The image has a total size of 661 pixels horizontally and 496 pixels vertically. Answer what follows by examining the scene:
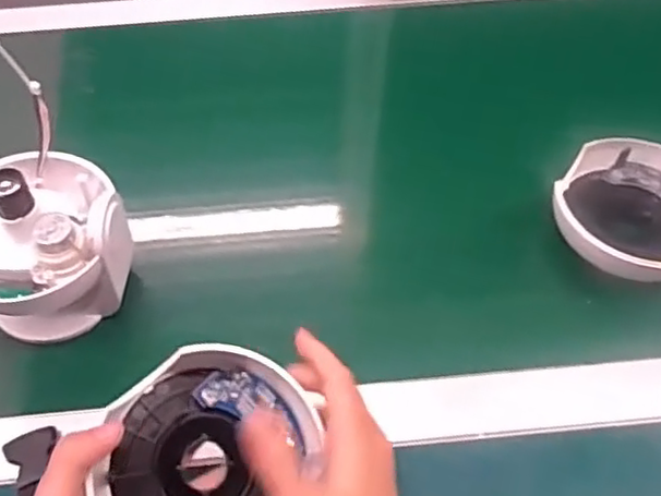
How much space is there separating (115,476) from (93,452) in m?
0.04

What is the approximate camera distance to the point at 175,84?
66.8 cm

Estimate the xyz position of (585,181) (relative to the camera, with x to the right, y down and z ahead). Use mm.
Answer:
(192, -52, 553)

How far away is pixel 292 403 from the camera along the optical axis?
1.252 ft

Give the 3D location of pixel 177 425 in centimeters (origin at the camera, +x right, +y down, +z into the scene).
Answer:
(-8.3, 9.4, 37.5)

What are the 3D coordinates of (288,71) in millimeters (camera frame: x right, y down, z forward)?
(-48, -194, 766)

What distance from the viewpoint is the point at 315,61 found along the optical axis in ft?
2.59

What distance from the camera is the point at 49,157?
0.47 m

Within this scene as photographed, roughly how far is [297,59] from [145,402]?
493 millimetres

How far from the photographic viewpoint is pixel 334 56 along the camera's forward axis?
80.2 cm

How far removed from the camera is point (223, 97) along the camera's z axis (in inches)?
28.21

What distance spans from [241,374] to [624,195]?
0.33 m

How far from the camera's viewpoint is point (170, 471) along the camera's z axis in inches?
14.54

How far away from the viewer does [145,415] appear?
0.37 meters

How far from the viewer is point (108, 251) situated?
43.4 centimetres
